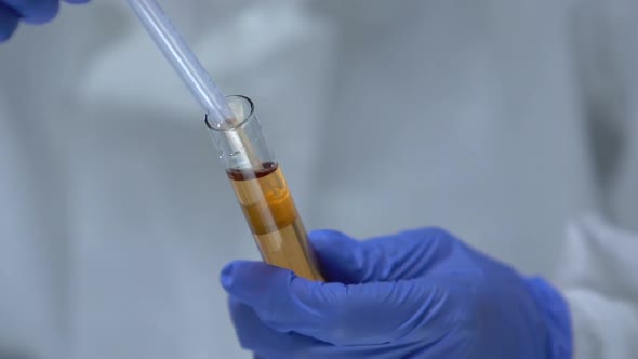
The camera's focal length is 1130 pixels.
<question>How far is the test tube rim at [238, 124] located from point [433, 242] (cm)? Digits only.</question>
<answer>11.5</answer>
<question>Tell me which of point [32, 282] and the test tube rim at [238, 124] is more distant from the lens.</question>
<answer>point [32, 282]</answer>
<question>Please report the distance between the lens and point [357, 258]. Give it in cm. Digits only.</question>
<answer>41.1</answer>
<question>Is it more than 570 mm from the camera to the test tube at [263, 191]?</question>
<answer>No.</answer>
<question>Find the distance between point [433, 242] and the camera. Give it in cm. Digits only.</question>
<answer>43.9</answer>
